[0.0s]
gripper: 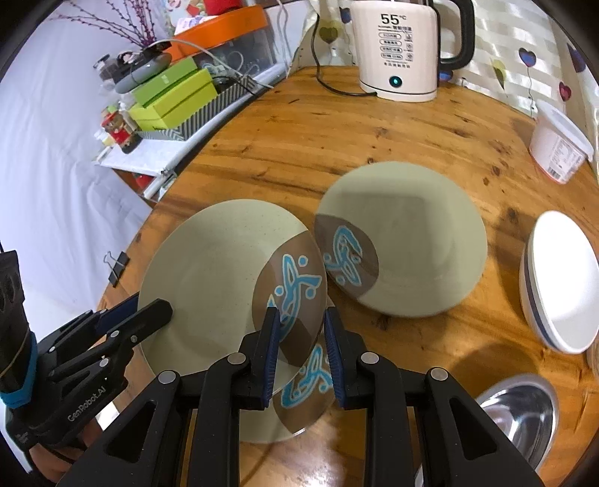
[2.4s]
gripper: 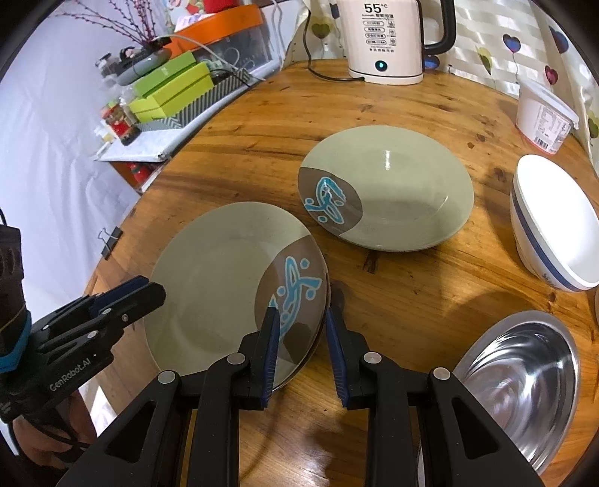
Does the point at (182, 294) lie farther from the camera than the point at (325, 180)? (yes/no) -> No.
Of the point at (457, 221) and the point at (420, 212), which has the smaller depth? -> The point at (457, 221).
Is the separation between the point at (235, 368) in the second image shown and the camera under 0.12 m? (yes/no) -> Yes.
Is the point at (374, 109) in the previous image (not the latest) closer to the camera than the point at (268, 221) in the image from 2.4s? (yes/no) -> No.
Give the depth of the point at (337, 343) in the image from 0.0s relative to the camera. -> About 0.088 m.
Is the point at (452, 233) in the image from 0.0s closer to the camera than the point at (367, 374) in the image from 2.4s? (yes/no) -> No.
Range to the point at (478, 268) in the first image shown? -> About 0.137 m.
